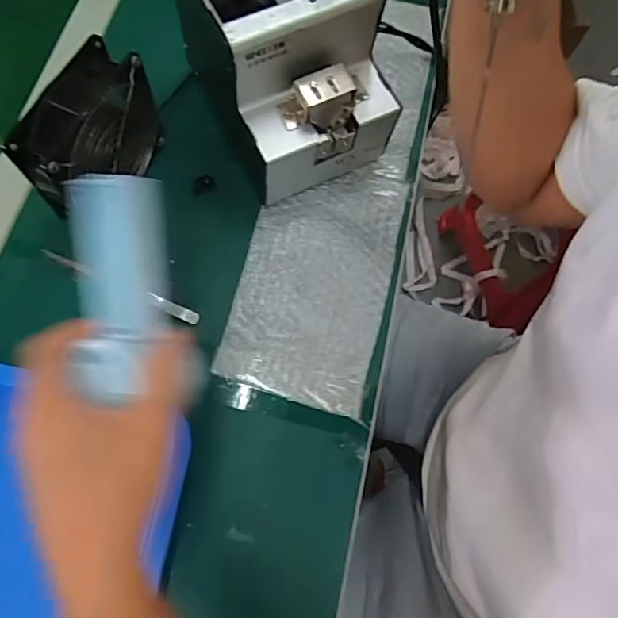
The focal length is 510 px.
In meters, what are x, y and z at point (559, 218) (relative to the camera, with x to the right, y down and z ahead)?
(0.196, -0.074, 0.420)

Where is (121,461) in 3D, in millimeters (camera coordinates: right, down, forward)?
(-90, 71, 242)

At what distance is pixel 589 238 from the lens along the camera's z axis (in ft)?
1.150

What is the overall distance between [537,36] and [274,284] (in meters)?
0.256

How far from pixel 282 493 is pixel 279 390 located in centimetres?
7.6

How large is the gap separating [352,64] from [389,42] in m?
0.129

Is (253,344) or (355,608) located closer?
(253,344)

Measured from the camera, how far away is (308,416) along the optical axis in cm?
41.7

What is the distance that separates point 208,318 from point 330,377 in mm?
115

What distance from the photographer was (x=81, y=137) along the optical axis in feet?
1.172

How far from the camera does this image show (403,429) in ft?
1.944

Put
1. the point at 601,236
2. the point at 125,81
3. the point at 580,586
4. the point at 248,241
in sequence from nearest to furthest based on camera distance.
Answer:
the point at 580,586 → the point at 601,236 → the point at 125,81 → the point at 248,241

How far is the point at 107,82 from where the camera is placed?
372 mm

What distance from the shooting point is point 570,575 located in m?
0.266

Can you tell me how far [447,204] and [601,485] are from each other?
1.086m

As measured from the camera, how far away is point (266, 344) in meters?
0.424

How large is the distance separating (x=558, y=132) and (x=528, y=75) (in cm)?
6.0

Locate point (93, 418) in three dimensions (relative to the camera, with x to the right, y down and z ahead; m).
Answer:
(-0.108, 0.053, 0.250)

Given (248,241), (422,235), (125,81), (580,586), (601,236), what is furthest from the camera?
(422,235)

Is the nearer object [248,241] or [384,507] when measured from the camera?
[248,241]

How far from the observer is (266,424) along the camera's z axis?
0.412 metres

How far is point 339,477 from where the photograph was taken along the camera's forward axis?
405 mm

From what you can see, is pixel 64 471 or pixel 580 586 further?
pixel 580 586
